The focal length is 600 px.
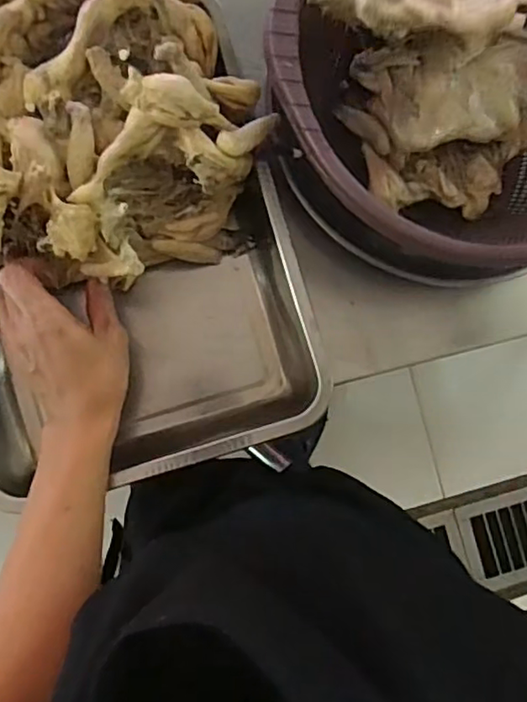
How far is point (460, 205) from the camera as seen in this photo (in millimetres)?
560

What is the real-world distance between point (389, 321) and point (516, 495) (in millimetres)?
1092

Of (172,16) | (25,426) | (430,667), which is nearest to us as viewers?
(430,667)

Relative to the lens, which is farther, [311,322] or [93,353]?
[311,322]

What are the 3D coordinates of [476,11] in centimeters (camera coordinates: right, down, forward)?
(14.4, -23.0, 40.6)

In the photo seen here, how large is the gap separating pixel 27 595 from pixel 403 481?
115.8 centimetres

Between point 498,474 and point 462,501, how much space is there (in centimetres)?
11.6

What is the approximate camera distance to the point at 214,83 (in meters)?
0.459

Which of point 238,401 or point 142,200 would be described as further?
point 238,401

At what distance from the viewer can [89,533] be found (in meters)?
0.426

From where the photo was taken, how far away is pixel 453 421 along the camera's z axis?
4.800ft

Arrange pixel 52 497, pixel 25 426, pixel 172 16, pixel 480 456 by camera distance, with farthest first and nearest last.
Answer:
pixel 480 456 → pixel 25 426 → pixel 172 16 → pixel 52 497

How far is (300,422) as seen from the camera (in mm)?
490

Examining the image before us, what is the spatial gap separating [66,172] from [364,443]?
109.9 centimetres

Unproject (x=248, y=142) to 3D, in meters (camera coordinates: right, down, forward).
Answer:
(-0.011, -0.159, 0.458)

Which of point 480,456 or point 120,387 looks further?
point 480,456

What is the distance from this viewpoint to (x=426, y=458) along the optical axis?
1446 millimetres

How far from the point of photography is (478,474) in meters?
1.462

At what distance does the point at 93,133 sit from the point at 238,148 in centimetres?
11.0

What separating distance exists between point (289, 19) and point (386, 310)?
0.862ft

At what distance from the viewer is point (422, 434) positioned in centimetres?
144.8

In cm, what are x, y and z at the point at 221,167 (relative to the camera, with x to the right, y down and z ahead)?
(-3.1, -13.8, 45.1)

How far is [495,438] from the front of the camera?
4.837ft
